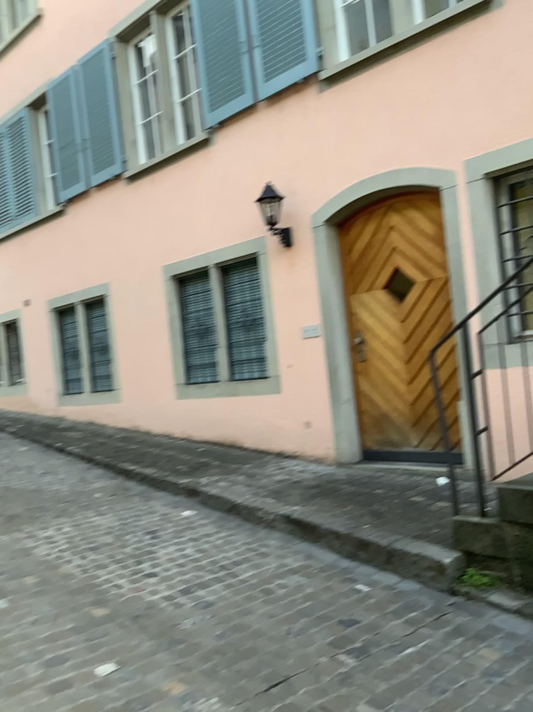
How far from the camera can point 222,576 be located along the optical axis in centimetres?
381

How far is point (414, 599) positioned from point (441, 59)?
3558mm

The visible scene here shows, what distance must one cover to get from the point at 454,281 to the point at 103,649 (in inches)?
129

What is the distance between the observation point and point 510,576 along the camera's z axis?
3.48 metres

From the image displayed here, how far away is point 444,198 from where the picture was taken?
195 inches

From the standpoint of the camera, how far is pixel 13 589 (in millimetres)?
3643

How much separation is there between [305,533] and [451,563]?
1002mm

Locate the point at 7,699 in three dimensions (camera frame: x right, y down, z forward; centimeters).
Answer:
(-97, 129, 264)

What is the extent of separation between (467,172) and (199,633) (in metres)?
3.35

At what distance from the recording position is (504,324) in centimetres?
449

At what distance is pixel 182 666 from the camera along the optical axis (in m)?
2.88

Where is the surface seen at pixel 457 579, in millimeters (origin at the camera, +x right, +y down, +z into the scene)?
(974, 1139, 3596)

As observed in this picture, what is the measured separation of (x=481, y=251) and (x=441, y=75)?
126 cm

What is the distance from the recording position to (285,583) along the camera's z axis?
372 cm

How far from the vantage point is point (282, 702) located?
2614mm

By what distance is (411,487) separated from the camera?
4.78 metres

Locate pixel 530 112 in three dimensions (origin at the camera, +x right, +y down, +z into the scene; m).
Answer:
(1.64, -1.51, 4.43)
